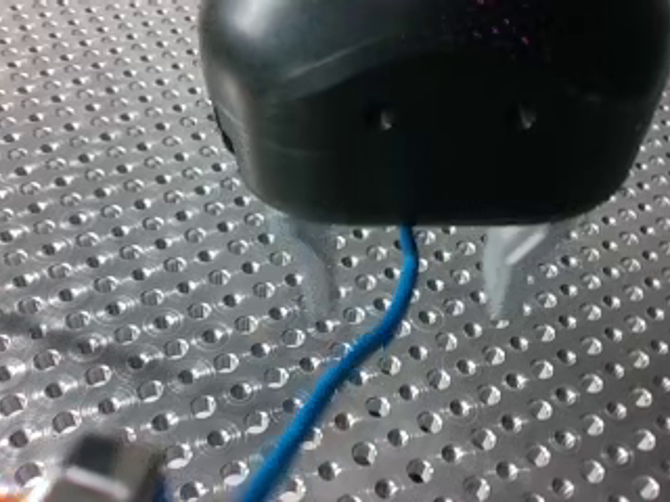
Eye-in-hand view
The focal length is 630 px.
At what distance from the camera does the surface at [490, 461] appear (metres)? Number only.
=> 0.225
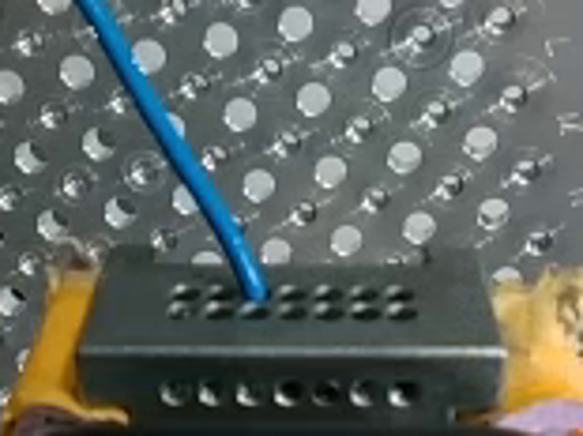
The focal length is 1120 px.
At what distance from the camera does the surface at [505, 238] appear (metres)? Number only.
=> 0.302
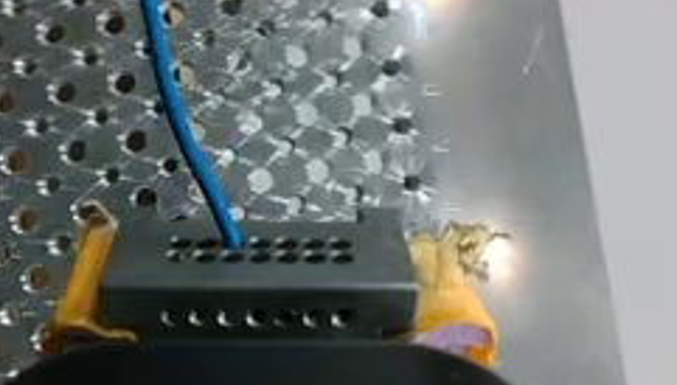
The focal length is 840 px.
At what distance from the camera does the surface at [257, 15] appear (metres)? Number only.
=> 0.285
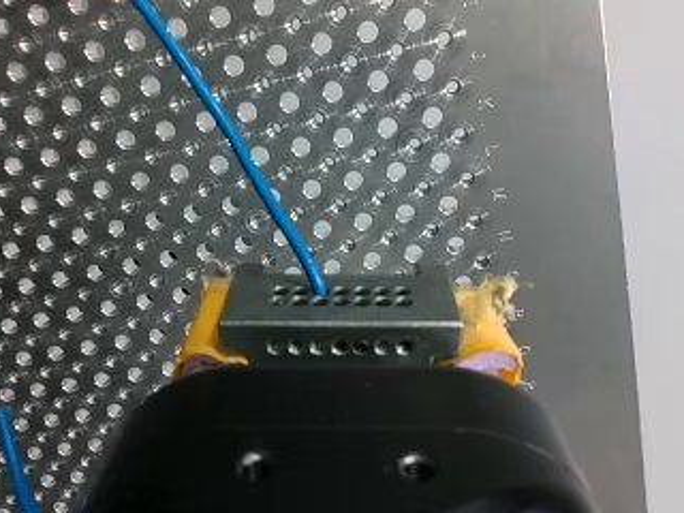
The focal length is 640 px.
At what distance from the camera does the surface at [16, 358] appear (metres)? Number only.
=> 0.353
